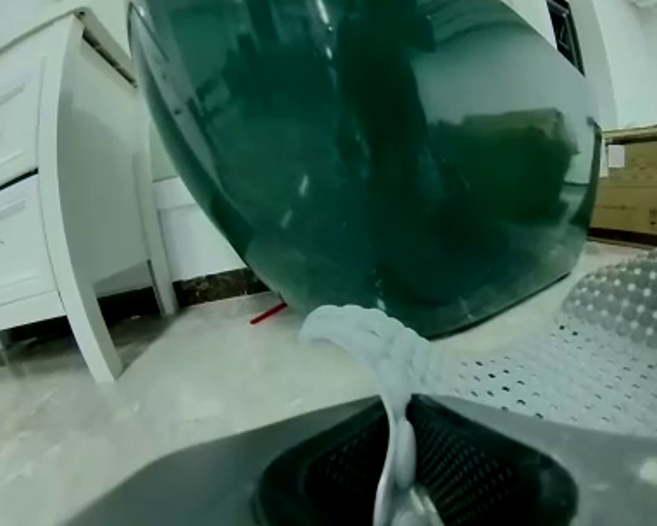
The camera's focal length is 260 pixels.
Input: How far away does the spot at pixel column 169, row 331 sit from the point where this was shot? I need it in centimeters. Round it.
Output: 67cm
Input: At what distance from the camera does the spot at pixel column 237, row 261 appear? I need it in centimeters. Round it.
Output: 85cm
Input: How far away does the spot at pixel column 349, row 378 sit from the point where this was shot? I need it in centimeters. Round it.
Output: 37cm
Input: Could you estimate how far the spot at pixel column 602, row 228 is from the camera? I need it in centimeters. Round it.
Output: 75cm
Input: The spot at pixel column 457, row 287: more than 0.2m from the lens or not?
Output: Yep
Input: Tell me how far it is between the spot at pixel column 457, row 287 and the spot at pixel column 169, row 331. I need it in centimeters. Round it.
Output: 71cm
